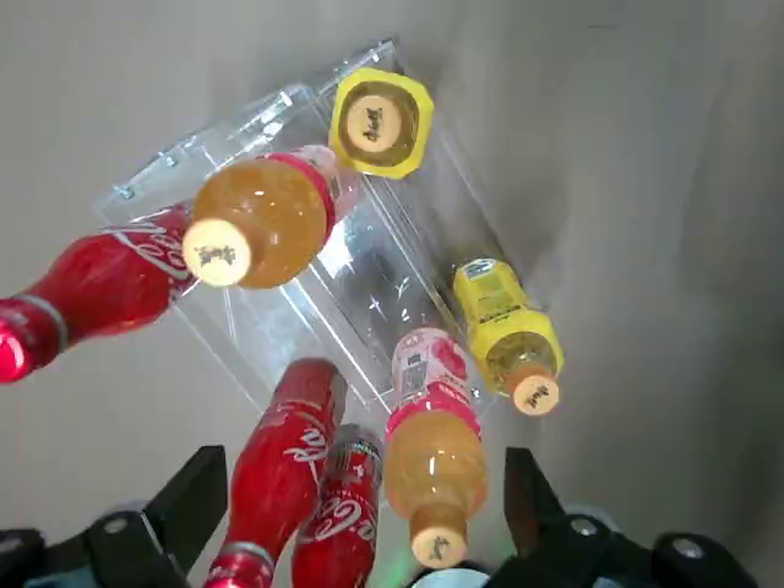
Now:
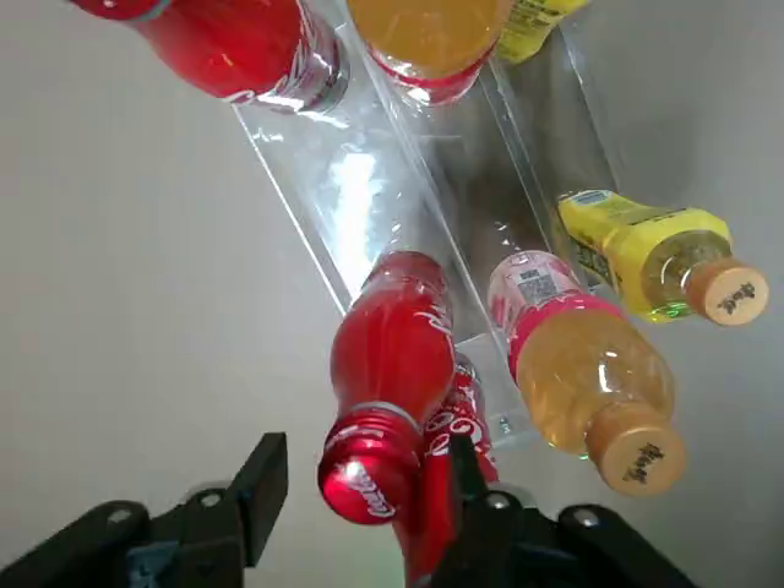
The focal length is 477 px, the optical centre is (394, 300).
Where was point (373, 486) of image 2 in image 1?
out of view
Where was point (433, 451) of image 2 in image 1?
[317, 536]
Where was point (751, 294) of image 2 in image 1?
[546, 393]
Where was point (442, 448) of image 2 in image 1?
[326, 532]
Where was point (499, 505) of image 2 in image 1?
on the gripper
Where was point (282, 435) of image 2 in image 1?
on the gripper
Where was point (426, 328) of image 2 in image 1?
[292, 464]
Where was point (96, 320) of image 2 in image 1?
[80, 399]
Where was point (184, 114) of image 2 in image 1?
hidden
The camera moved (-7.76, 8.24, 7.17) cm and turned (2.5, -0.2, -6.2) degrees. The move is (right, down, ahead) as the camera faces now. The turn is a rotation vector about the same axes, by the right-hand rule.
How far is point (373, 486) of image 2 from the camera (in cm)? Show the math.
In image 1: out of view, so can't triangulate
Depth by eye: about 12.5 cm
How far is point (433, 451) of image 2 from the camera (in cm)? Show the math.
In image 1: (317, 536)
Lens distortion: small
With the camera's turn undone = (317, 536) rotated by (-2.5, 0.2, 6.2) degrees = (290, 552)
Shift in x = 290 - 433 = -143 px
Pixels from centre = 290 - 394 = -104 px
Depth = (focal length * move right - pixels from centre * move ahead) / shift = (477 * (-7.76) - (-104) * 7.17) / (-143) = (-3701.52 - (-745.68)) / (-143) = -2955.84 / (-143) = 20.7 cm
